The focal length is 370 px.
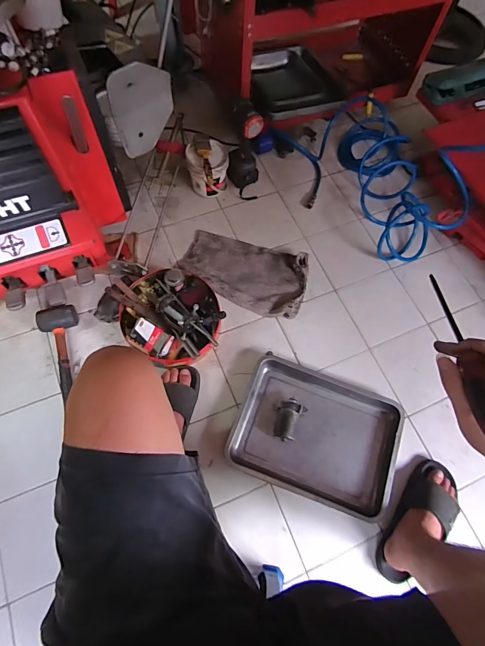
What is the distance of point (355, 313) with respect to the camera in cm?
103.6

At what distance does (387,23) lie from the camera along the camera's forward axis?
1.272 meters

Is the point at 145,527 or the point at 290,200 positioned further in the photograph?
the point at 290,200

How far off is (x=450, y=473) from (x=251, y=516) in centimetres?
48.6

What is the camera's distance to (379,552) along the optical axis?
0.816 metres

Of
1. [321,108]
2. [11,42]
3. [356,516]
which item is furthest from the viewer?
[321,108]

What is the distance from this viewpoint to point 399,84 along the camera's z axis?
51.32 inches

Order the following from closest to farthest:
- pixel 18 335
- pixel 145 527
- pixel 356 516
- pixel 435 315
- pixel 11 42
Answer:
pixel 145 527 → pixel 11 42 → pixel 356 516 → pixel 18 335 → pixel 435 315

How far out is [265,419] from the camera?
92.5cm

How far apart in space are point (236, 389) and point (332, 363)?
0.898 feet

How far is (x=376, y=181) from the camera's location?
1266mm

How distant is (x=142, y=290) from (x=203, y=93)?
876 millimetres

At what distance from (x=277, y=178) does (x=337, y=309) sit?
0.491 metres

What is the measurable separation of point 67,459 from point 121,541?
0.111 meters

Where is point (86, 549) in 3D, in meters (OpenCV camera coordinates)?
(-0.174, 0.252, 0.407)

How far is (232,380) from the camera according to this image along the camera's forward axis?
961 millimetres

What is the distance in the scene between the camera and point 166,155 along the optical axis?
110.1 cm

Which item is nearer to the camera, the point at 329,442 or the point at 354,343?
the point at 329,442

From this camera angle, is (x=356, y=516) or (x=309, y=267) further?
(x=309, y=267)

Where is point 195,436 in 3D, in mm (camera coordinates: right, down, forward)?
(-116, 280, 899)

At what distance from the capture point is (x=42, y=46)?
2.313ft

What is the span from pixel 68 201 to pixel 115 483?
2.080 ft

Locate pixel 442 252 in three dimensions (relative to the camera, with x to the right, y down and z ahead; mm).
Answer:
(622, -221, 1139)
